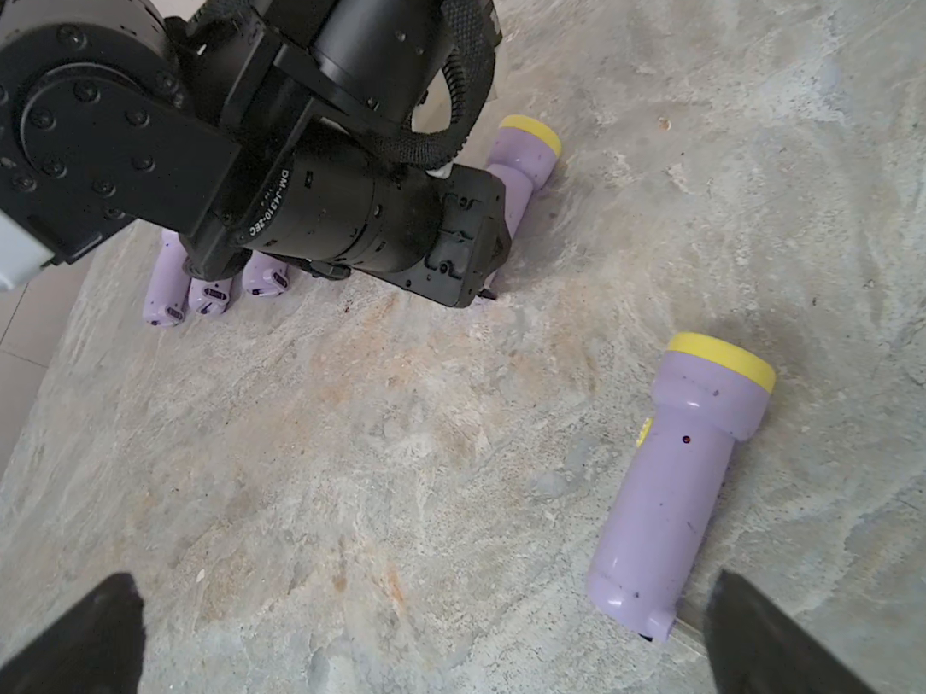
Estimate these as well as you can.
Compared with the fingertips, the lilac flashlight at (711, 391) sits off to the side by thirteen centimetres to the right.
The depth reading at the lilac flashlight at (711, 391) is twenty-five centimetres.
